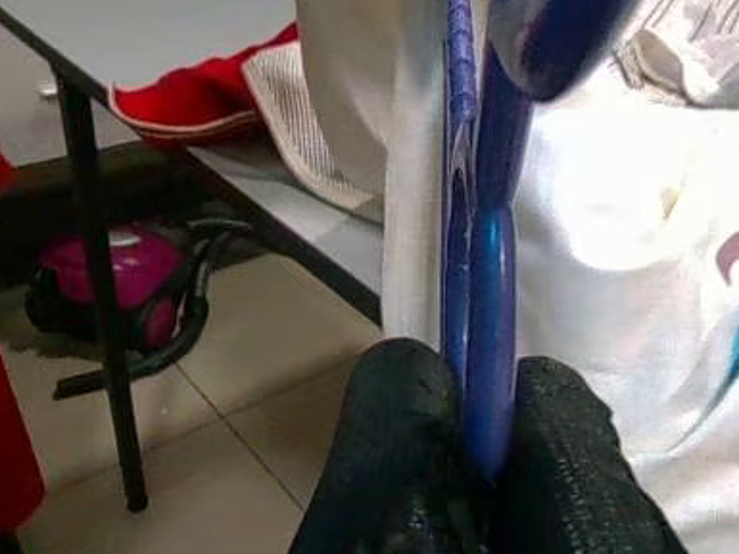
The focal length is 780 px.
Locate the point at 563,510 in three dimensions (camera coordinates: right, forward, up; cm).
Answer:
(1.6, 6.2, -2.0)

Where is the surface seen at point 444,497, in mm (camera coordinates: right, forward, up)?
(6, 63, -18)

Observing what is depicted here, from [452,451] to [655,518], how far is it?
1.8 cm

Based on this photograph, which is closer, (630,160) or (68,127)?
(630,160)

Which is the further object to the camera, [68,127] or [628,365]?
[68,127]

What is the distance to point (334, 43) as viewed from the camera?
302 mm

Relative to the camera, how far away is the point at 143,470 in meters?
1.103

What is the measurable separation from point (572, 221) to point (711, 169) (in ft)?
0.237

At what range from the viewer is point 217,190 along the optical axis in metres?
0.450

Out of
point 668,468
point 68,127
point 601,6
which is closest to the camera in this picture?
point 601,6

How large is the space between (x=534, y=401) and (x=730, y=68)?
40.0 cm

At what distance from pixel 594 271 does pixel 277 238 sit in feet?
0.715

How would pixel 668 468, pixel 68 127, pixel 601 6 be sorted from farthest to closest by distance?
pixel 68 127
pixel 668 468
pixel 601 6

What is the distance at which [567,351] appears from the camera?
0.227 m

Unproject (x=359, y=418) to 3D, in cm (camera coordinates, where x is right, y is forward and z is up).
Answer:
(-0.1, 7.2, -1.4)

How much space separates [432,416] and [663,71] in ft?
1.349

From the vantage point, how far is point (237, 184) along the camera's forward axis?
0.432 meters

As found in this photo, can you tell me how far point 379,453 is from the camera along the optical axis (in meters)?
0.067

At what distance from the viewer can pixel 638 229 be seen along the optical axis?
22.6 centimetres

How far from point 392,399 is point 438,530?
17mm

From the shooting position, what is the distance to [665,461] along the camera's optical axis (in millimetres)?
208

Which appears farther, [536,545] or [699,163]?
[699,163]

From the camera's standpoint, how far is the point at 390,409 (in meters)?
0.072
